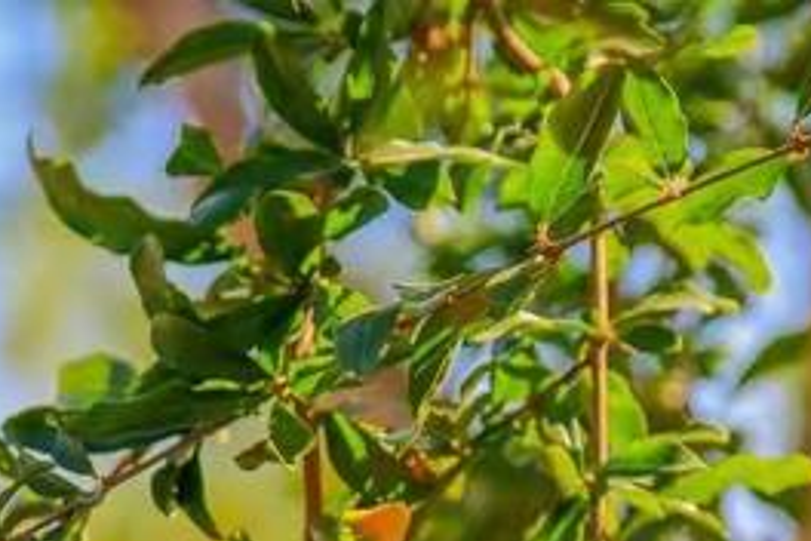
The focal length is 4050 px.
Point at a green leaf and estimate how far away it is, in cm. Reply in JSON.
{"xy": [152, 416], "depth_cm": 82.4}
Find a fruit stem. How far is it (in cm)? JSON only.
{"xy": [603, 490], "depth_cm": 87.8}
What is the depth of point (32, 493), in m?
0.857
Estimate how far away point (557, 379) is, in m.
0.908
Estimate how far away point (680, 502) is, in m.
0.898
